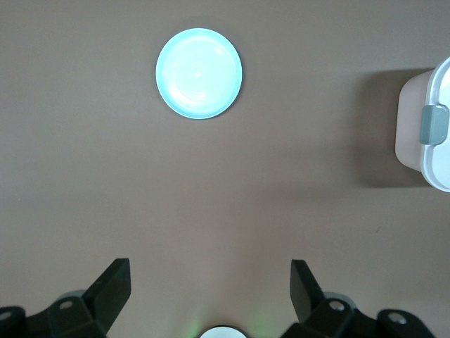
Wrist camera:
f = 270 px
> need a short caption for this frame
Light blue disc and clear-lidded container
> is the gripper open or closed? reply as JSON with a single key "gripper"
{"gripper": "open"}
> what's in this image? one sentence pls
A wrist-camera view of a plain greyish surface with a round light blue dish-like object, part of a pale container with a clipped lid at the right edge, and two black gripper fingers at the bottom.
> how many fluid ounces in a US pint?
A US pint is 16 US fluid ounces.
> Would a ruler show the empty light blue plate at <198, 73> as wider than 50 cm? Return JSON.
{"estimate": false}
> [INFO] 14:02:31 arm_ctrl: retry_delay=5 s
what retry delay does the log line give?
5 s
